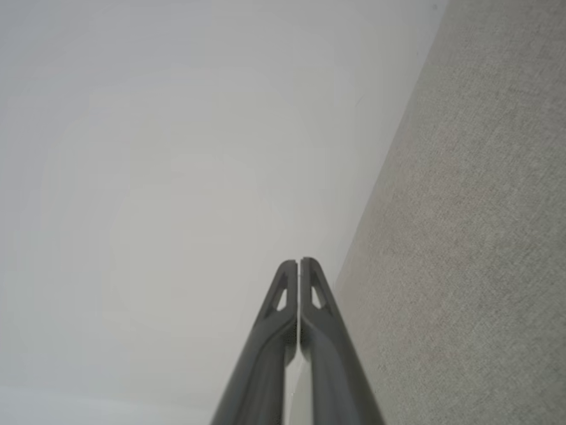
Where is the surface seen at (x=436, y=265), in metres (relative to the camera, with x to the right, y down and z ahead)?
(0.116, 0.040, 0.232)

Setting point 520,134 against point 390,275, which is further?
point 390,275

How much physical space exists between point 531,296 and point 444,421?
10.6cm

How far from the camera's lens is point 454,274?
21.0cm

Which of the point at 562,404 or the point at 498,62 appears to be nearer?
the point at 562,404

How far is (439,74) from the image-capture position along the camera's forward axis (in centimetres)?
28.9

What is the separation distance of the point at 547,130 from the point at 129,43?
506 millimetres

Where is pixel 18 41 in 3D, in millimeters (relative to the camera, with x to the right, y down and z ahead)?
(-370, -239, 429)

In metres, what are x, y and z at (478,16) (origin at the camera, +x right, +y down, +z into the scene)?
(0.161, -0.162, 0.246)

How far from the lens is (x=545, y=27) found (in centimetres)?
17.1

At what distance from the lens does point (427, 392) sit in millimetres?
217

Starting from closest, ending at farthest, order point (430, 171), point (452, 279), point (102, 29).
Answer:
point (452, 279) → point (430, 171) → point (102, 29)

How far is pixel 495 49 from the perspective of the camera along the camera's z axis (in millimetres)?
214

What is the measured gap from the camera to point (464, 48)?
0.26 meters

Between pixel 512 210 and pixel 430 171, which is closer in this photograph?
pixel 512 210

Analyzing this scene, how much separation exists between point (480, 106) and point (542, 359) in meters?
0.17

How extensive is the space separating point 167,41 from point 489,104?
0.43 metres

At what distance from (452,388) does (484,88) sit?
0.680 feet

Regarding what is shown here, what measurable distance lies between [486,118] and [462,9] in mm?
141

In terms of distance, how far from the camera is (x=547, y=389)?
0.454 ft

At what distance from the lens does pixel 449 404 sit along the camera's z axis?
0.639 ft

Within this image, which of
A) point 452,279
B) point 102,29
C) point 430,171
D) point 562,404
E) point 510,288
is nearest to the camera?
point 562,404

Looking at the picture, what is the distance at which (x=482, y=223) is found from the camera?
19.4cm
